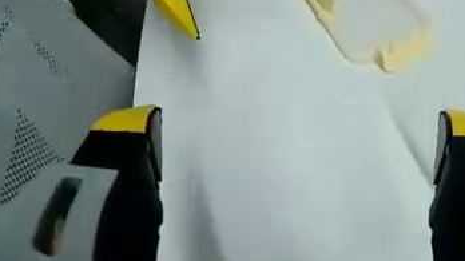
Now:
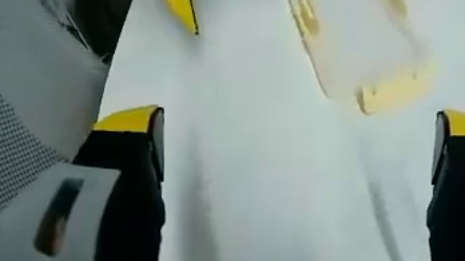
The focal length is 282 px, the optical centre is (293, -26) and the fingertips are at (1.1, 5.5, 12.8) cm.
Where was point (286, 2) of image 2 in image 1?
out of view
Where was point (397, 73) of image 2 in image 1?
[408, 36]
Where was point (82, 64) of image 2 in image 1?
[110, 67]
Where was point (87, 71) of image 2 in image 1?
[116, 72]
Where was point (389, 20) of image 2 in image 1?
out of view
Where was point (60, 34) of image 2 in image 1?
[88, 35]
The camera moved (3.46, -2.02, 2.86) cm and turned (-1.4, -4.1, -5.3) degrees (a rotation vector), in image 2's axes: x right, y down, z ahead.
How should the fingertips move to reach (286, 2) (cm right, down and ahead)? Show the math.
Same point in image 1: out of view, so can't triangulate
Estimated depth ≈ 31.4 cm
Right of the camera = (x − centre x) × depth / focal length = (286 − 293) × 31.4 / 282 = -0.8 cm
Down from the camera = (y − centre y) × depth / focal length = (2 − (-26)) × 31.4 / 282 = 3.1 cm
From the fingertips = (right, down, depth) − fingertips = (-0.8, 3.1, 31.4) − (1.1, 5.5, 12.8) = (-1.9, -2.4, 18.6) cm
Between the fingers? no
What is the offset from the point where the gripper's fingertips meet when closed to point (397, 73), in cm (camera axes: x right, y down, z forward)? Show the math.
Same point in image 1: (408, 36)
Lens distortion: too large to triangulate
Estimated depth ≈ 22.9 cm
Right of the camera ≈ 9.3 cm
Down from the camera ≈ 8.8 cm
From the fingertips = (right, down, depth) − fingertips = (9.3, 8.8, 22.9) − (1.1, 5.5, 12.8) = (8.2, 3.3, 10.1) cm
Between the fingers? no
